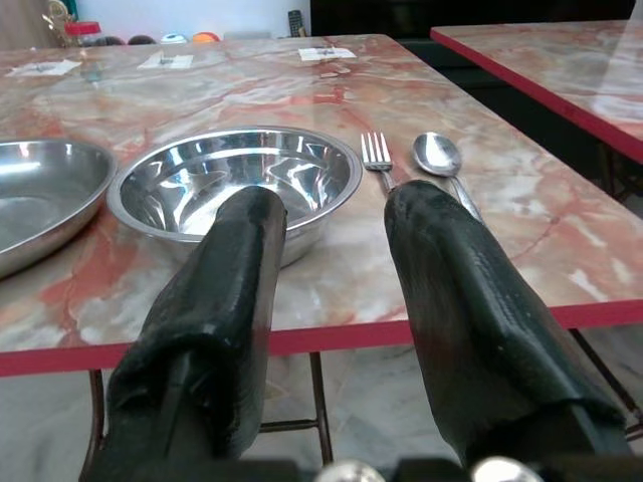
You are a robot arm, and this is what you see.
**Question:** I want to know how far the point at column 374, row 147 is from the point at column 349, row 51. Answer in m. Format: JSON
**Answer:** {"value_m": 0.483}

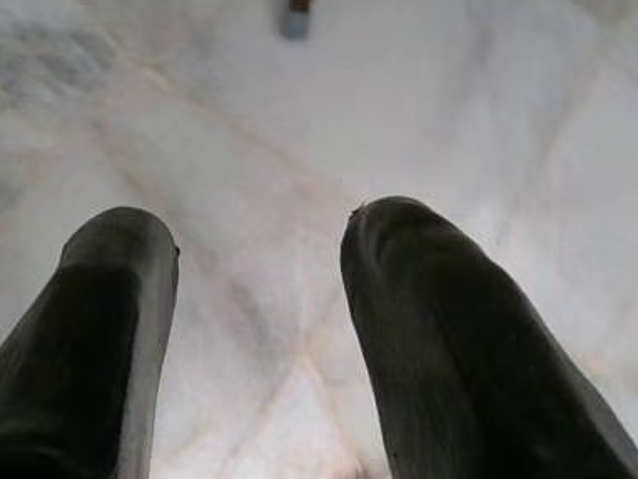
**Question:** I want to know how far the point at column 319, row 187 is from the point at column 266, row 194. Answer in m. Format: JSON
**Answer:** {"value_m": 0.051}

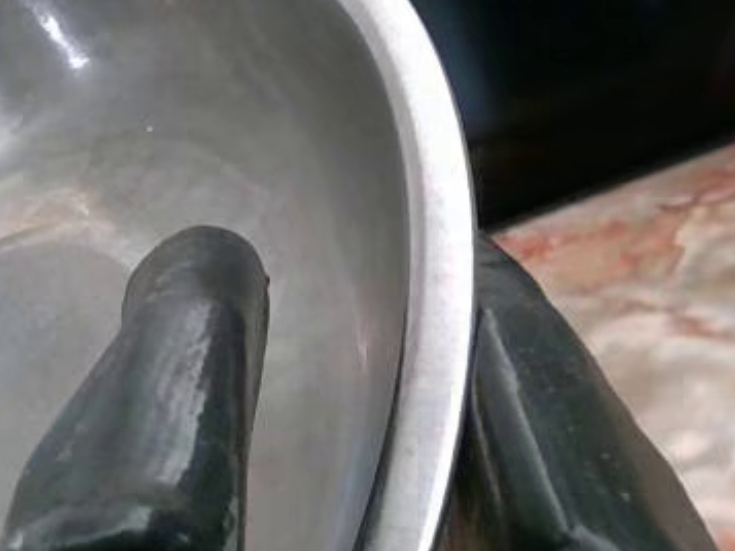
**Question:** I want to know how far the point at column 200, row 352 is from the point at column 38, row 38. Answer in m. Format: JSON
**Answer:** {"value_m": 0.127}

